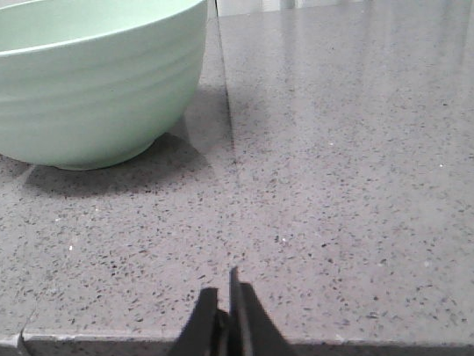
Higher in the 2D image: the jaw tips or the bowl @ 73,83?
the bowl @ 73,83
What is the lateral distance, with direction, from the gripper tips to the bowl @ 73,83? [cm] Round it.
8 centimeters left
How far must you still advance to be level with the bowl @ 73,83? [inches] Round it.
5 inches
